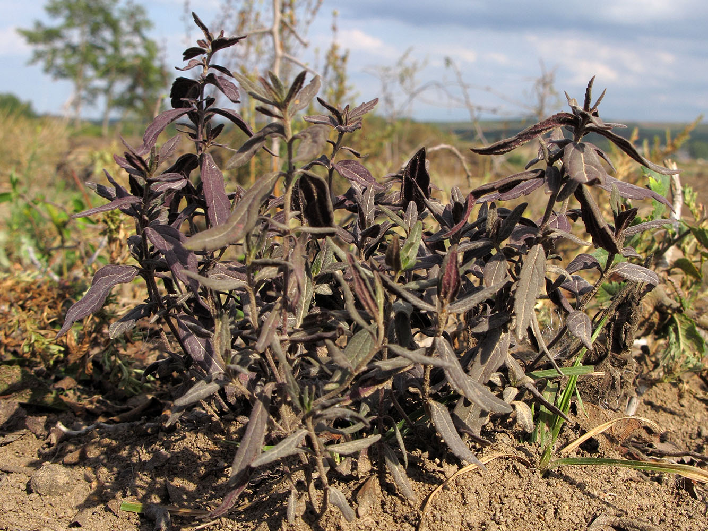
more distant of the green leaf at (235, 218) / the small stone at (52, 481) = small stone
more distant of the dry grass blade at (602, 429) / the dark purple leaf at (527, 135) = dry grass blade
more distant of the spot at pixel (554, 387) / the spot at pixel (674, 369) = spot at pixel (674, 369)
more distant of the spot at pixel (580, 126) / the spot at pixel (623, 342) = spot at pixel (623, 342)
the spot at pixel (623, 342) / the dry grass blade at (602, 429) distance (cm) = 5.0
real distance the green leaf at (235, 218) to the dark purple leaf at (527, 135) (cm) = 12.7
spatial distance the small stone at (52, 481) to the spot at pixel (554, 387) (cm) = 27.2
